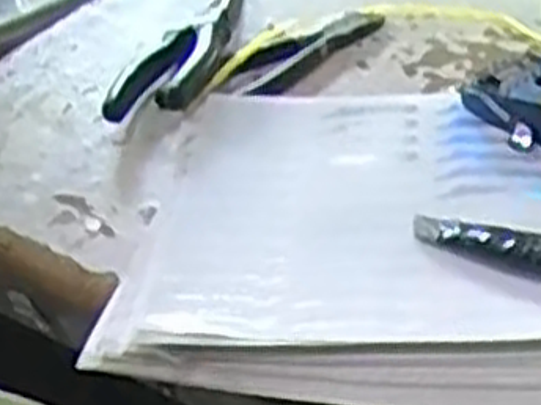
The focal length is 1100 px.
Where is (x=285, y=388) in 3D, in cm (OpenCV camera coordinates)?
(0.6, 7.1, 42.1)

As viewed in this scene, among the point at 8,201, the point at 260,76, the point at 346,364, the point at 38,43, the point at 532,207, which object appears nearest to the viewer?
the point at 346,364

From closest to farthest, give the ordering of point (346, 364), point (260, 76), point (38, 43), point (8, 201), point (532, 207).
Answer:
point (346, 364) → point (532, 207) → point (8, 201) → point (260, 76) → point (38, 43)

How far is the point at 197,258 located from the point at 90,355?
64 mm

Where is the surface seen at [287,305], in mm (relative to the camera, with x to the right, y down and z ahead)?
(7, 42, 449)

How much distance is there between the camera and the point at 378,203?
50.0cm

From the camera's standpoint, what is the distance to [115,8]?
721 mm

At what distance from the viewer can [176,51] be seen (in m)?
0.62

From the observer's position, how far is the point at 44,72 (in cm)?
65.7

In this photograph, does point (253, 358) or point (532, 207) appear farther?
point (532, 207)

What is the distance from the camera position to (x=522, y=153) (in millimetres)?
532

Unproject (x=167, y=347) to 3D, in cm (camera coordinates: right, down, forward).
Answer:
(-4.1, 5.7, 43.1)

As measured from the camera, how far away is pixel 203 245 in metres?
0.48

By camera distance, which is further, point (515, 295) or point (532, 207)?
point (532, 207)

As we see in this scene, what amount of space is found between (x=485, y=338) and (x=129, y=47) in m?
0.33

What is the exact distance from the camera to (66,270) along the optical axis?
1.664 ft

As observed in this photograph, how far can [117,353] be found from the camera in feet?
1.44

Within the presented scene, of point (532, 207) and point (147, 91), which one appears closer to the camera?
point (532, 207)

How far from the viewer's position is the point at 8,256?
531 millimetres

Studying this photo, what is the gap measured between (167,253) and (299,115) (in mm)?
133

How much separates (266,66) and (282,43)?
25mm

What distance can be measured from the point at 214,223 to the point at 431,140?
0.12 metres

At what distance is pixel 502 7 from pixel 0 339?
0.39 m
